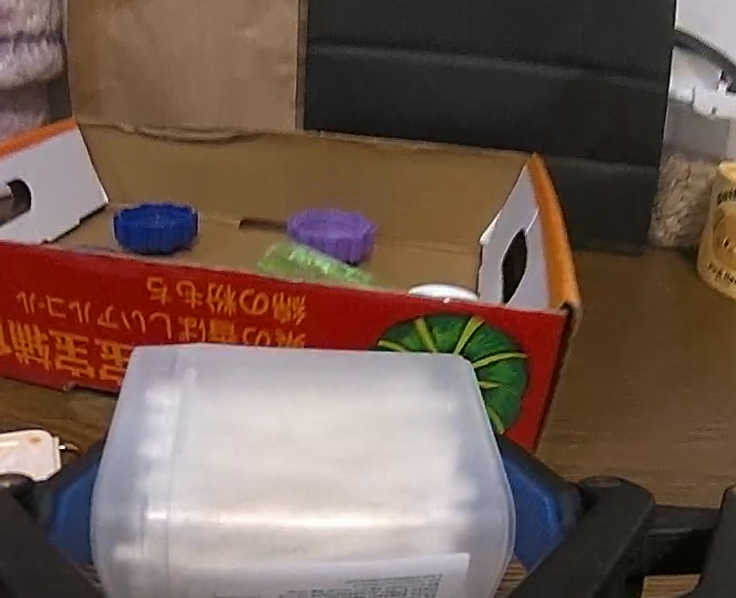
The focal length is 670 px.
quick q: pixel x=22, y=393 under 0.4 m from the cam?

Yep.

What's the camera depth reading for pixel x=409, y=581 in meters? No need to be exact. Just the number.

0.11

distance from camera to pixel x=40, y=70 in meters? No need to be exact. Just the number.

0.48

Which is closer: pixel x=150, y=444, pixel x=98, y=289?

pixel x=150, y=444

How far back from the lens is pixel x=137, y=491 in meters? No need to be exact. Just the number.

0.11

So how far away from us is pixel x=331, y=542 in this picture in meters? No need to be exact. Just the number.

0.11

